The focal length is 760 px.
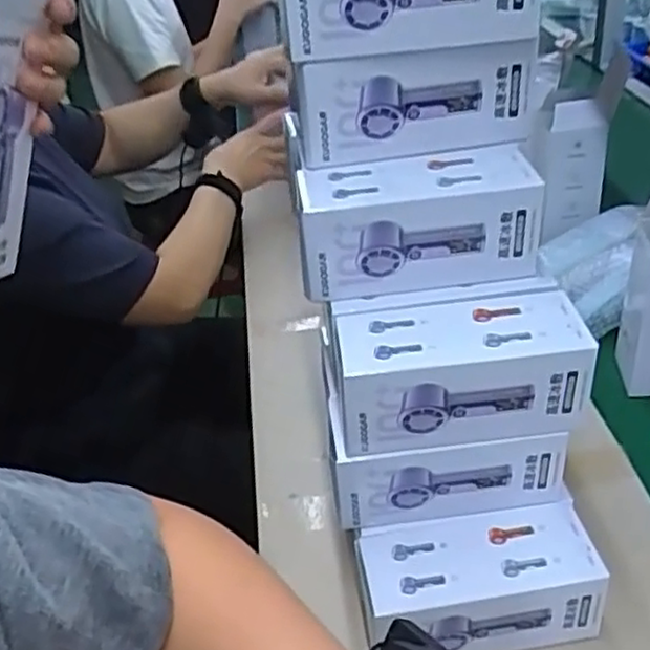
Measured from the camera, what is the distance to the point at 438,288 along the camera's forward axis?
0.544 m

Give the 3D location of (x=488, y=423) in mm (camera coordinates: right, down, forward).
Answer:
(110, 67, 506)

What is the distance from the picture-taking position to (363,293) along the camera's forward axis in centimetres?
54.5

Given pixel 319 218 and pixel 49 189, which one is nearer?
pixel 319 218

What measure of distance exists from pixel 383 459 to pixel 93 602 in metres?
0.282

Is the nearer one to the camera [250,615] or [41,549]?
[41,549]

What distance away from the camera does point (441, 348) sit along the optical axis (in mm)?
492

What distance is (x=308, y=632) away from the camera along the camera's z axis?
0.282m

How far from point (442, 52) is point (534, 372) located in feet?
0.719

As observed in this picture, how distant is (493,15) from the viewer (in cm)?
51.5

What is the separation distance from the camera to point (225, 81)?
3.664 ft

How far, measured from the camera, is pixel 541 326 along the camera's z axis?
500 mm

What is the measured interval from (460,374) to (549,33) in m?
1.756

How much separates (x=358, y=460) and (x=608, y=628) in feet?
0.779

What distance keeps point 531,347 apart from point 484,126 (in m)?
0.170

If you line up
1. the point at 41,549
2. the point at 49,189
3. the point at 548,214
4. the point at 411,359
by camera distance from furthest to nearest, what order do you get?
1. the point at 548,214
2. the point at 49,189
3. the point at 411,359
4. the point at 41,549

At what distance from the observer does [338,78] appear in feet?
1.749

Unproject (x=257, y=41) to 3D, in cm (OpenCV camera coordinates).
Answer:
(-14.9, -62.5, 177.4)

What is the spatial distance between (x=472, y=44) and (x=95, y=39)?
1168mm

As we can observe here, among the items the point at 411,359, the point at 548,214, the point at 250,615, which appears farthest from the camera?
the point at 548,214

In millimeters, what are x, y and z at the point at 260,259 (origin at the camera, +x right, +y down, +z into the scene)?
(-100, -99, 1213)

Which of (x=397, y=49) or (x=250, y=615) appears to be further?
(x=397, y=49)

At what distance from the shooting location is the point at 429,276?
543 millimetres
